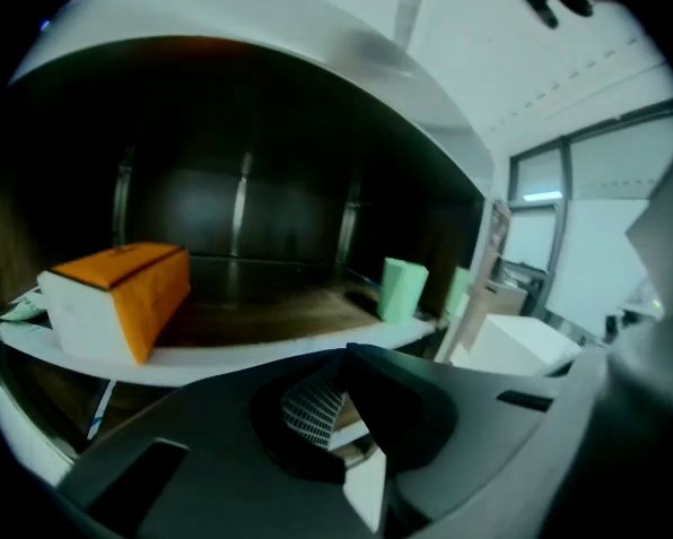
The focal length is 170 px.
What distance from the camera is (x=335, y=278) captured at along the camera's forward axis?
452 mm

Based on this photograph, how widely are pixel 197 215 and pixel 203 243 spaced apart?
3.16 inches

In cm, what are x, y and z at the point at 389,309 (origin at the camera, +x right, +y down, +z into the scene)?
(7.8, 5.9, 24.3)

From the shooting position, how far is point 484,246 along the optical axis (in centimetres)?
23.0

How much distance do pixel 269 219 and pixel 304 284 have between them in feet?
0.82

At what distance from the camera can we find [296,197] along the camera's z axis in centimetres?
49.5

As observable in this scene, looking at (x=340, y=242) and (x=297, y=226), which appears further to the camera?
(x=340, y=242)

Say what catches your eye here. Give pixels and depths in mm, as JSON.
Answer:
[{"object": "pale green carton", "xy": [403, 289], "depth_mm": 229}]

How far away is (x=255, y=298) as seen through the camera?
0.834ft

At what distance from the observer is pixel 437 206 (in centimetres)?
30.1

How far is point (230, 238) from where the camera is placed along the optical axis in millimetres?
442

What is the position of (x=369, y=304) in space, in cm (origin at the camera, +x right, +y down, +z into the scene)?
(6.2, 6.6, 31.3)

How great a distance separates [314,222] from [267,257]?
188 millimetres

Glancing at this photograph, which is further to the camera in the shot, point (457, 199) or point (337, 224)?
point (337, 224)

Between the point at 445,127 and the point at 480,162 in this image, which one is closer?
the point at 445,127

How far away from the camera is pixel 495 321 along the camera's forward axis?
2.773ft

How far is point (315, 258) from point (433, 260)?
0.38 meters

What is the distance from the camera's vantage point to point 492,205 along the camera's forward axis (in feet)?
0.70
